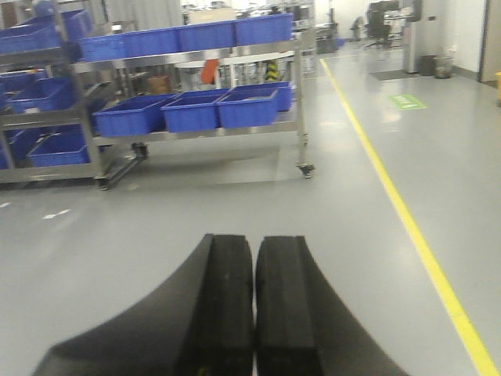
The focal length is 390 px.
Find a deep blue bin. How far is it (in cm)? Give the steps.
Position in the image: (192, 113)
Edges: (164, 116), (217, 112)
Size in the image = √((217 - 164)² + (116 - 112)²) = 53 px
Actual size ≈ 33.6 cm
Depth = focal length · actual size / size in the image = 390 · 33.6 / 53 = 247.2 cm
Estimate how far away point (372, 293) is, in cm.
149.5
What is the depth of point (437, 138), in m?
3.074
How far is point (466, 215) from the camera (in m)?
1.954
